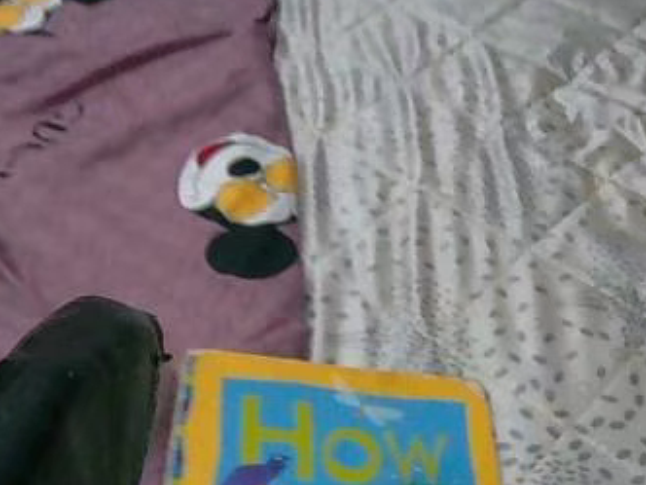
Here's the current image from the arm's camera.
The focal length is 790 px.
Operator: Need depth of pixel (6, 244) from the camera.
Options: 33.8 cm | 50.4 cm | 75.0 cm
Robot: 50.4 cm
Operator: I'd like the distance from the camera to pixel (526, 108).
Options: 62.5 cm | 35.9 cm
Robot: 62.5 cm
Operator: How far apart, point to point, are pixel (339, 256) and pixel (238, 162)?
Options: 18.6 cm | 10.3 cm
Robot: 10.3 cm
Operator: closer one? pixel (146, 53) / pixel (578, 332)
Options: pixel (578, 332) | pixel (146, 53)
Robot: pixel (578, 332)
